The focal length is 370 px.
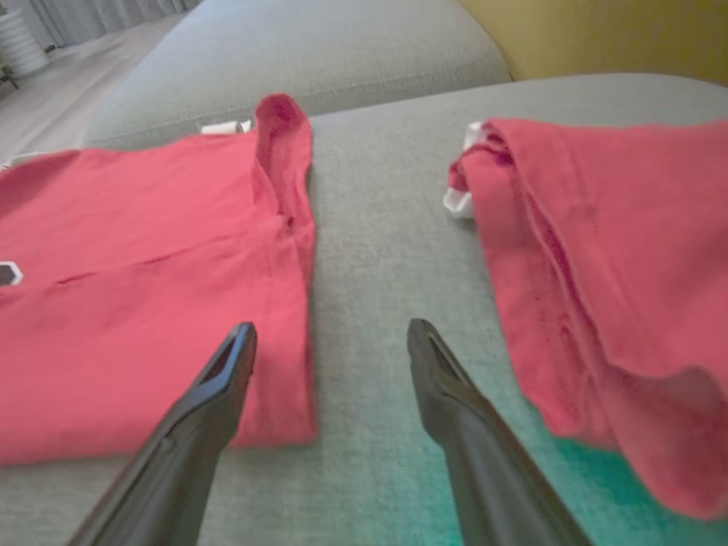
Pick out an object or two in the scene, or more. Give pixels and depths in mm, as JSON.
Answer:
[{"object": "garment", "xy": [67, 342], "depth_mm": 130}, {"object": "yellow backrest", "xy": [637, 39], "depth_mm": 367}]

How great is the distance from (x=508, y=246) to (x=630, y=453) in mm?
66

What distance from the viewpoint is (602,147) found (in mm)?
119

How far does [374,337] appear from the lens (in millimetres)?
128

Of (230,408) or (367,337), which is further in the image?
(367,337)

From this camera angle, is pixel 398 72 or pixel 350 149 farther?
pixel 398 72

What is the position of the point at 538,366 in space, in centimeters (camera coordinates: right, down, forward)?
(5.0, 2.7, 11.1)

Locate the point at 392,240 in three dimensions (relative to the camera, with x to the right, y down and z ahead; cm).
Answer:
(1.2, -1.4, 16.2)

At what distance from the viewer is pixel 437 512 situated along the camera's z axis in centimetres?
9.2

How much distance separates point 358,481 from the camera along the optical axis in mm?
97

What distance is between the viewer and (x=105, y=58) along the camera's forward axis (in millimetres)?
2301

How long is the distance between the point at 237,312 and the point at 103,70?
2.69 metres

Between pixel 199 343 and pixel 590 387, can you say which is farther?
pixel 199 343

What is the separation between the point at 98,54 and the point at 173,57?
2681 millimetres

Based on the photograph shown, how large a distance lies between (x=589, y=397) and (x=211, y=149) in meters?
0.25

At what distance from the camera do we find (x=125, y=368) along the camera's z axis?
0.392 feet

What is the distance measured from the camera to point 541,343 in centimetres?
11.4

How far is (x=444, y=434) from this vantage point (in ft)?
0.26
